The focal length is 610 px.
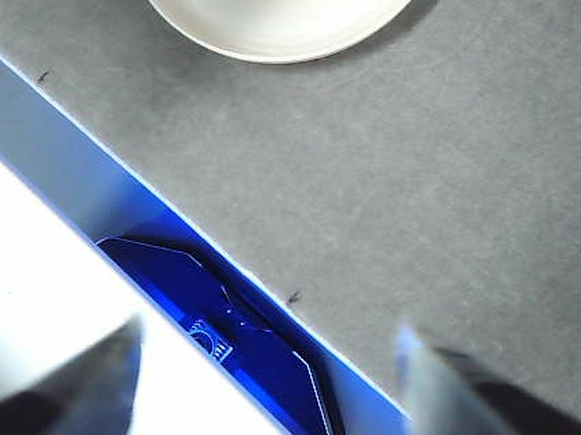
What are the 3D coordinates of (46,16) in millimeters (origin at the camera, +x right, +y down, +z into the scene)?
(-162, -134, 405)

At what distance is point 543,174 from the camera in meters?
0.355

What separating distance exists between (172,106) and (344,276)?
5.98 inches

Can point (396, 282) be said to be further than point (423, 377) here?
Yes

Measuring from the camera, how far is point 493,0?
1.239 feet

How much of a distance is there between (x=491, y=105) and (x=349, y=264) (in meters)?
0.126

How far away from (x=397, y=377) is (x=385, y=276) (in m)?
0.056

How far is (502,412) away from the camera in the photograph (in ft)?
0.259

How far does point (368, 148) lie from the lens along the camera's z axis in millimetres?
369

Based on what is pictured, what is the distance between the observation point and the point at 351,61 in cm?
38.0

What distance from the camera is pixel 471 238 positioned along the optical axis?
352 millimetres

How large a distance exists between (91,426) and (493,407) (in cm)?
5.3

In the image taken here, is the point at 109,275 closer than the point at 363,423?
No

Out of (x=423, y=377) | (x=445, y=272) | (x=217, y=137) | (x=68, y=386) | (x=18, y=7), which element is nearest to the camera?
(x=68, y=386)

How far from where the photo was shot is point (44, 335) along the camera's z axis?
0.362 m

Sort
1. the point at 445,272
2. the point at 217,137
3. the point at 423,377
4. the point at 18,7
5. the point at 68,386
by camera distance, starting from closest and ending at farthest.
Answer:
the point at 68,386 < the point at 423,377 < the point at 445,272 < the point at 217,137 < the point at 18,7

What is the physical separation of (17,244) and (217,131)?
14.1 centimetres

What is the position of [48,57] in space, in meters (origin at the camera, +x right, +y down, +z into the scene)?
(-0.159, -0.105, 0.399)

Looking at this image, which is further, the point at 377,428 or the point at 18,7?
the point at 18,7

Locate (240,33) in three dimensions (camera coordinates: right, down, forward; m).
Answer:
(-0.032, -0.116, 0.384)

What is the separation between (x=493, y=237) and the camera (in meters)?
0.351

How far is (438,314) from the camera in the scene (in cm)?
34.6

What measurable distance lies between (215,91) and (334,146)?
0.272 ft
